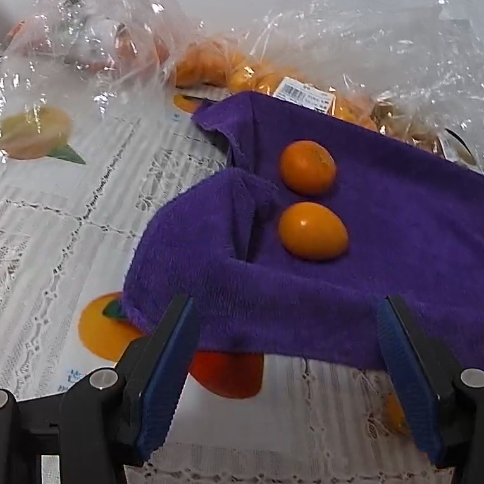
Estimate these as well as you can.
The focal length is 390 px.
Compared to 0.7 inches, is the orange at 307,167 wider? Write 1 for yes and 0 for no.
1

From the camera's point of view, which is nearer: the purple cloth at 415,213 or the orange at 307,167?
the orange

